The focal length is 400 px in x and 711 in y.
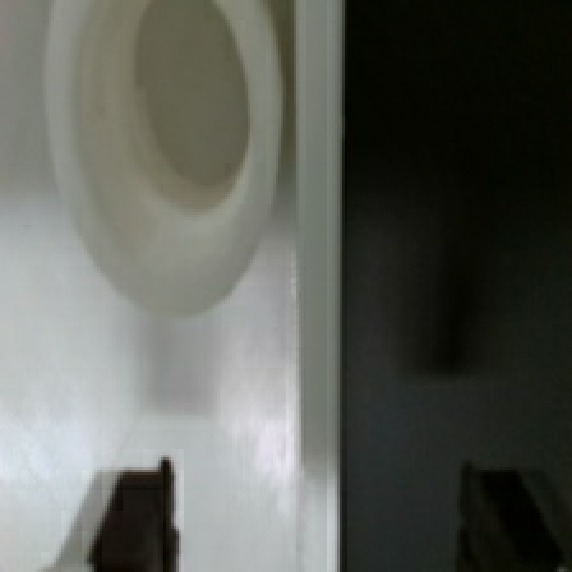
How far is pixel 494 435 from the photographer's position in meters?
0.117

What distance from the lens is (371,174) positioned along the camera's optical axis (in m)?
0.103

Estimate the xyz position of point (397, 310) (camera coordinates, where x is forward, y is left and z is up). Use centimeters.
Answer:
(11.0, -2.9, -0.4)

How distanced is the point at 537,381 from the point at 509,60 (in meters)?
0.051

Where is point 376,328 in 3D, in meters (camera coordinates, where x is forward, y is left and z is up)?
(0.111, -0.024, -0.007)

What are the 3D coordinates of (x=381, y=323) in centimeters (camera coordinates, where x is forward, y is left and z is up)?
(11.1, -2.5, -0.6)

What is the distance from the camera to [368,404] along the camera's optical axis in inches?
4.57

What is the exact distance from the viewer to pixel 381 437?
0.388ft

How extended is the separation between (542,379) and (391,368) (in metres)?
0.042

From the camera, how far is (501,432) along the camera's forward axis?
0.383ft

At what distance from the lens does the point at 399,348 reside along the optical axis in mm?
113

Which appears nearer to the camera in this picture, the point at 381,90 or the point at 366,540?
the point at 381,90

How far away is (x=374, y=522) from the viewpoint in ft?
0.406

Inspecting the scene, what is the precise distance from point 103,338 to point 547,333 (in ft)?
0.412

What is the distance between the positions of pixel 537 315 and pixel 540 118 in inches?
1.17

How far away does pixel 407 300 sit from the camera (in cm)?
11.0

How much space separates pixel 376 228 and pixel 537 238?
0.041 meters

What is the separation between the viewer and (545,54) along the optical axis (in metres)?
0.096

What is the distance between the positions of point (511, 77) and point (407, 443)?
6.1 cm
